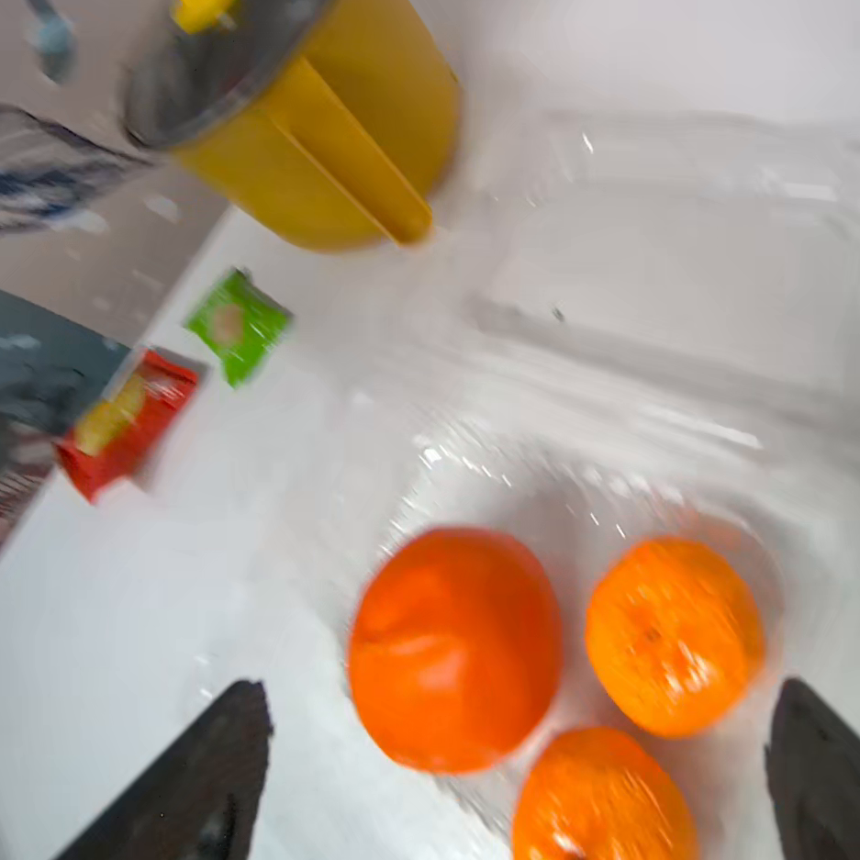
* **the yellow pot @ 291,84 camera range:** 0.28 meters
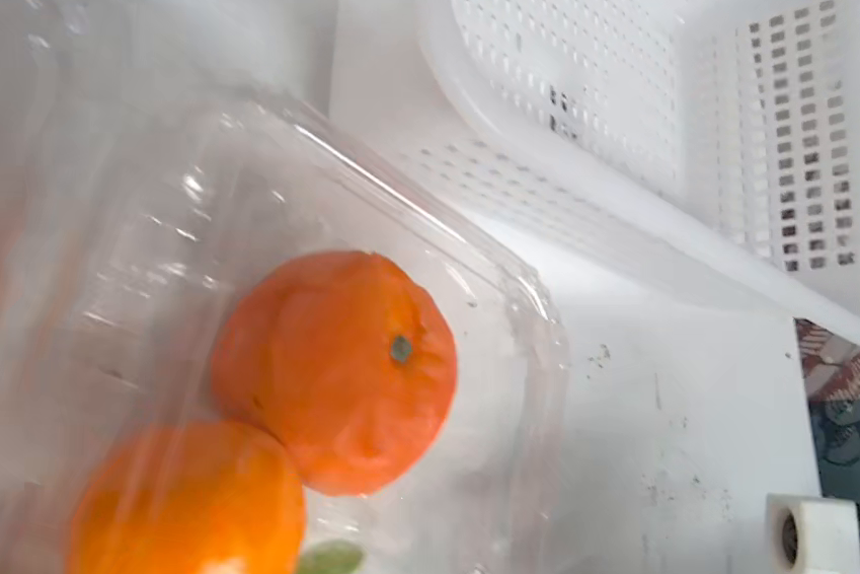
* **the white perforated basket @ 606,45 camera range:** 0.42 meters
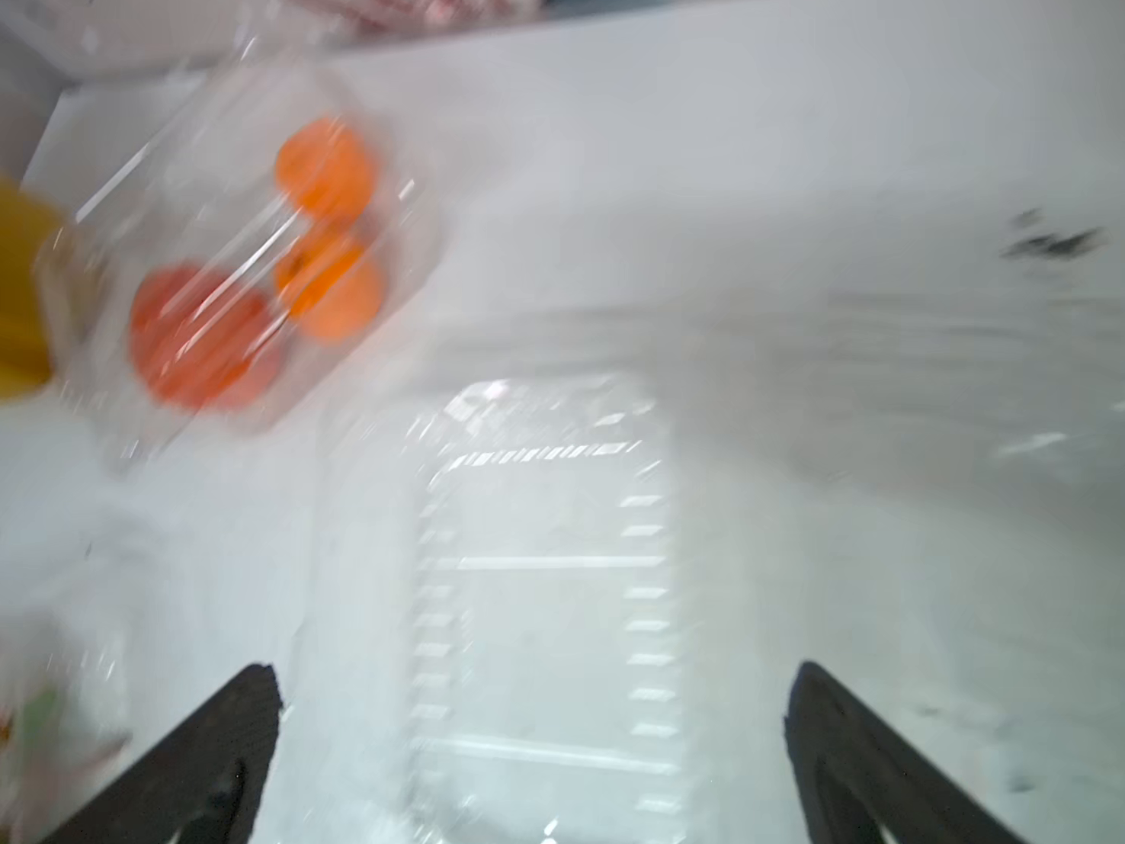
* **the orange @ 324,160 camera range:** 0.30 meters
